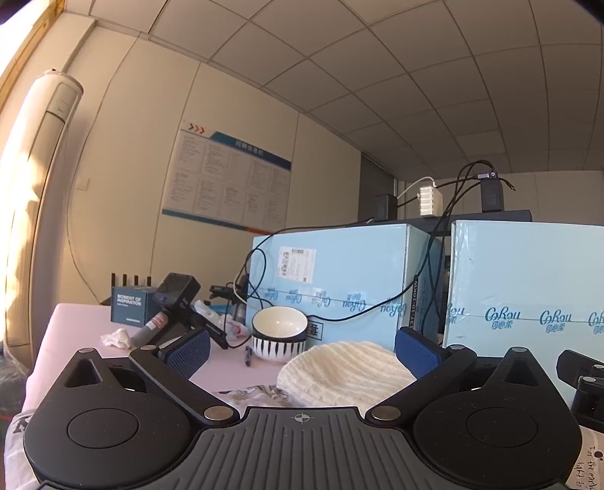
### What's the range from the camera to the spot at pixel <209, 185>?
(A) 102 centimeters
(B) 218 centimeters
(C) 47 centimeters
(D) 22 centimeters
B

### Looking at this photo, what's the depth of the spot at pixel <228, 74>?
(A) 599 centimeters
(B) 218 centimeters
(C) 992 centimeters
(D) 361 centimeters
B

### depth of the striped bowl at <278, 334>
(A) 56 centimeters
(B) 29 centimeters
A

### How far does the camera sit from the spot at pixel <185, 39>?
(A) 167 centimeters
(B) 1080 centimeters
(C) 311 centimeters
(D) 579 centimeters
A

### How much further from the camera does the spot at pixel <296, 134> appear to be than the dark box at <128, 309>?
(A) 338 centimeters
(B) 210 centimeters
(C) 131 centimeters
B

### The folded cream knit garment at <348, 373> is how far from the camera?
(A) 13 centimeters
(B) 8 centimeters
(C) 21 centimeters
(D) 34 centimeters
D

### Which is at a greater distance from the camera, the spot at pixel <163, 208> or the spot at pixel <330, 214>?
(A) the spot at pixel <163, 208>
(B) the spot at pixel <330, 214>
B

### Can you tell how far the spot at pixel <452, 85> is from the camera?
(A) 196 centimeters
(B) 406 centimeters
(C) 46 centimeters
(D) 95 centimeters
A

